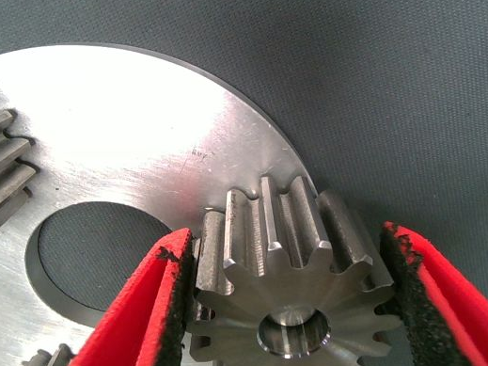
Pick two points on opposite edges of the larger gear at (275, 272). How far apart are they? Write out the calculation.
True span ~ 4.2 cm
Edge pixels: (196, 272), (387, 272)
Apparent span = 387 - 196 = 191 px
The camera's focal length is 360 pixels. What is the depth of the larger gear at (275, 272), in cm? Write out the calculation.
Distance = focal length * true span / apparent span = 360 * 4.2 / 191 = 7.9 cm
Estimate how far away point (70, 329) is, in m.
0.119
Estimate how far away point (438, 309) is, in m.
0.067
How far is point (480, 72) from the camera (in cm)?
10.5
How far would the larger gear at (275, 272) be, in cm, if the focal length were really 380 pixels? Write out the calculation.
Distance = focal length * true span / apparent span = 380 * 4.2 / 191 = 8.4 cm
